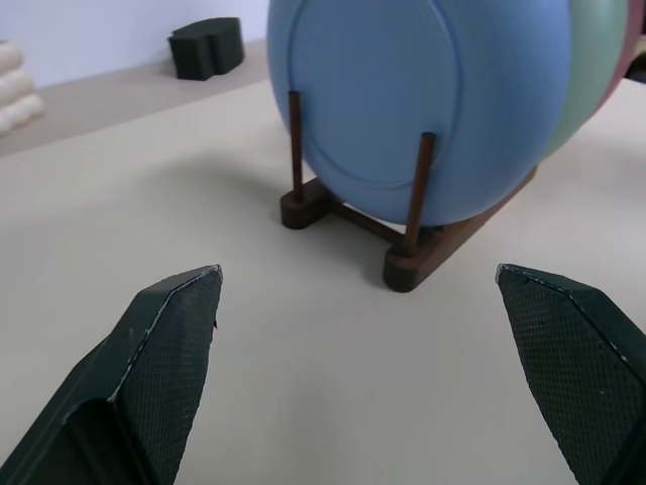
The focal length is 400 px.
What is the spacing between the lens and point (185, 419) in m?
0.077

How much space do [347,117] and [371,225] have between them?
7.8 centimetres

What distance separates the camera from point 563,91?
0.174m

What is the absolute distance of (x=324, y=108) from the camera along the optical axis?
0.242 metres

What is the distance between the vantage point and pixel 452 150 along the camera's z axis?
19.6 centimetres

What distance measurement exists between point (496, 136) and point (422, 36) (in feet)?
0.183

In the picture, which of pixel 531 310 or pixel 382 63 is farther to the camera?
pixel 382 63

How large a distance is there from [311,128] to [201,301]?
19.3cm

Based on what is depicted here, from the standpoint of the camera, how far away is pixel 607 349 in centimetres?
6.4

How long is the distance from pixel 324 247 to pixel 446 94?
129 mm

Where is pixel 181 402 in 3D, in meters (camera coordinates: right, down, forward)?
(-0.026, 0.030, 0.075)

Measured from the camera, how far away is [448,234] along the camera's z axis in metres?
0.261

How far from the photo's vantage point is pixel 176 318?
75mm

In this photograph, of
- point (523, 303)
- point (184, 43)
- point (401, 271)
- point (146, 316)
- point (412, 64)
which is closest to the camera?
point (146, 316)

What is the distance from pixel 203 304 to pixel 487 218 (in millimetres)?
260

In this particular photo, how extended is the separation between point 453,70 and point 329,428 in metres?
0.163

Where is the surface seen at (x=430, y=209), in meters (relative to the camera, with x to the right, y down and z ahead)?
(0.062, -0.020, 0.227)

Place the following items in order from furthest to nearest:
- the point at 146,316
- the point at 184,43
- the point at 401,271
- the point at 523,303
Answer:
the point at 184,43 → the point at 401,271 → the point at 523,303 → the point at 146,316

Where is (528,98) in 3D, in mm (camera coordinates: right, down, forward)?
(88, -62, 169)

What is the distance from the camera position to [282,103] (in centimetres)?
26.7

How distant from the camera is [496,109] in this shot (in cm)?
17.6

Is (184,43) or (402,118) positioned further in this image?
(184,43)

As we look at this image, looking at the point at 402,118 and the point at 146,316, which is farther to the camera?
the point at 402,118
